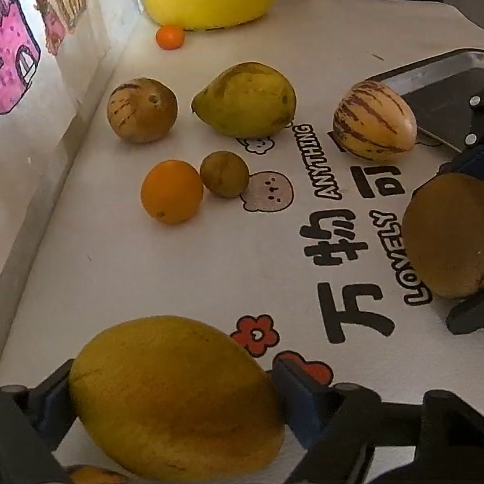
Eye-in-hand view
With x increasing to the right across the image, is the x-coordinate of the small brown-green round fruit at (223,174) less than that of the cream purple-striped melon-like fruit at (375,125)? Yes
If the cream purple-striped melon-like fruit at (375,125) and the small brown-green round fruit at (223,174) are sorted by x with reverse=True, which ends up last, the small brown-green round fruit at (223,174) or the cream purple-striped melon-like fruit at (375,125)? The small brown-green round fruit
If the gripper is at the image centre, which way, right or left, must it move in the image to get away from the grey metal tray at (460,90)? Left
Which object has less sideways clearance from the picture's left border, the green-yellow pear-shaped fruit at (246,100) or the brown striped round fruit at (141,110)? The brown striped round fruit
